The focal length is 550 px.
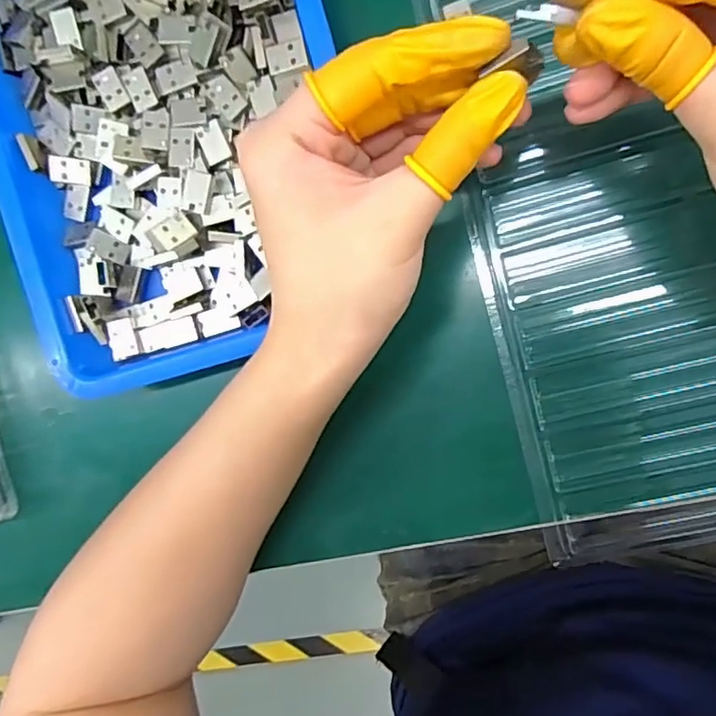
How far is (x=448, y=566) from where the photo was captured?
16.79 inches

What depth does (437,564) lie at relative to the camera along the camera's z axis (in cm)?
43.5

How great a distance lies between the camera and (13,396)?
0.341 m

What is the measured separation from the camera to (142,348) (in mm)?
293

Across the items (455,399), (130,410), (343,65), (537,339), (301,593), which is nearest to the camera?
(343,65)

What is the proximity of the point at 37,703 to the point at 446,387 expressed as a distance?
220 mm

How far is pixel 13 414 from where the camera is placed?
0.339m

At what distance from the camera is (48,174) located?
0.290 m

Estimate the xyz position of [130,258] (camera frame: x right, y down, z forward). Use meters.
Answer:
(-0.107, -0.048, 0.291)

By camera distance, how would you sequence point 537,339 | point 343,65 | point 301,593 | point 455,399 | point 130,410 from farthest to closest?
point 301,593, point 130,410, point 455,399, point 537,339, point 343,65

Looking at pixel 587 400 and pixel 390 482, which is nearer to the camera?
pixel 587 400

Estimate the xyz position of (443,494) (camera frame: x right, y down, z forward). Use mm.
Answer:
(44, 67, 267)

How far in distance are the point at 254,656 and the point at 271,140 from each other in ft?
3.991

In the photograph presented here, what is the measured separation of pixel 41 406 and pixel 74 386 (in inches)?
2.28

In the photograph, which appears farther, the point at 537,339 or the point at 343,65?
the point at 537,339

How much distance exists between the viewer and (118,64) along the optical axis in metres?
0.273

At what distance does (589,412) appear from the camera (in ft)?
0.798

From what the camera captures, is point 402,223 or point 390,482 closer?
point 402,223

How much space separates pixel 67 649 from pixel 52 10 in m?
0.283

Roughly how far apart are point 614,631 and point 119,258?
0.338 m

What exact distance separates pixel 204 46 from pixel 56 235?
0.115 metres

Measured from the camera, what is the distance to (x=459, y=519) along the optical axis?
0.863 feet

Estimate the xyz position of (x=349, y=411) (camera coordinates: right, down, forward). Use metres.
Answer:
(-0.002, 0.027, 0.284)
